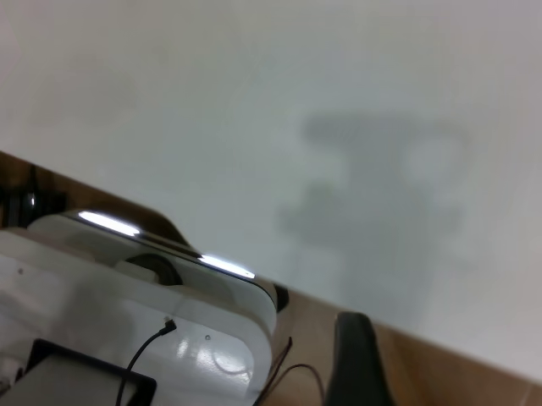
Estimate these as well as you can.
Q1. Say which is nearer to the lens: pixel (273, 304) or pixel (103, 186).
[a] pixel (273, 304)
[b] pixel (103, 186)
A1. [b]

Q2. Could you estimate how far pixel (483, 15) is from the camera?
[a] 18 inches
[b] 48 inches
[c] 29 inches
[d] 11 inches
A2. [a]

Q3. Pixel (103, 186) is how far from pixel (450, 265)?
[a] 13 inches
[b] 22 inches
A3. [a]

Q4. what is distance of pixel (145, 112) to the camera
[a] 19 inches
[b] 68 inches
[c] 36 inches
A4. [a]

